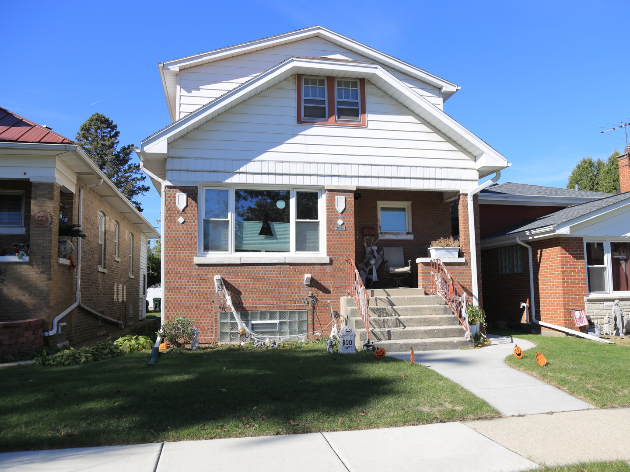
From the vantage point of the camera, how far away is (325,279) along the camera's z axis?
1104 centimetres

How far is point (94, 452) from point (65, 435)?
1.75 ft

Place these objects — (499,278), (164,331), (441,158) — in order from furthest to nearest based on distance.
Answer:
(499,278)
(441,158)
(164,331)

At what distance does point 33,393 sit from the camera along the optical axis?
6167 mm

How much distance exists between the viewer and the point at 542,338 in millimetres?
11226

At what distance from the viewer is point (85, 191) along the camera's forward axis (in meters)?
13.3

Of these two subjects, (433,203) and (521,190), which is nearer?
(433,203)

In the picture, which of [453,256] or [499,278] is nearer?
[453,256]

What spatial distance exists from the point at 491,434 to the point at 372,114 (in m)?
8.48

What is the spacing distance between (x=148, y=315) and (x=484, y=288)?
2232cm

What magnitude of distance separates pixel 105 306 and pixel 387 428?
12639 millimetres

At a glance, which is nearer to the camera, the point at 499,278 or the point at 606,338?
the point at 606,338

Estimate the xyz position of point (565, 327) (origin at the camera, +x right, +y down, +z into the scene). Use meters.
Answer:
(6.41, 2.35, 11.95)

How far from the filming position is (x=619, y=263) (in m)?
12.8

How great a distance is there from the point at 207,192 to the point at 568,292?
9.41 meters

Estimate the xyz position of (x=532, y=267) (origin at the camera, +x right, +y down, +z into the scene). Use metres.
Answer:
(6.19, 0.90, 13.31)

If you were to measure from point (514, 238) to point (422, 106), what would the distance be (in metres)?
5.07

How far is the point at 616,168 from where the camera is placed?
39498 mm

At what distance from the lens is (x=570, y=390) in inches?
251

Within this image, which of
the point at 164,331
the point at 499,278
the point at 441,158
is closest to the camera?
the point at 164,331

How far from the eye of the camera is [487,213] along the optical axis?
15664 millimetres

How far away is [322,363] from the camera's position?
775 centimetres

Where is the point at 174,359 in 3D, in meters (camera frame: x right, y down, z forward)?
(-2.49, 2.20, 8.52)
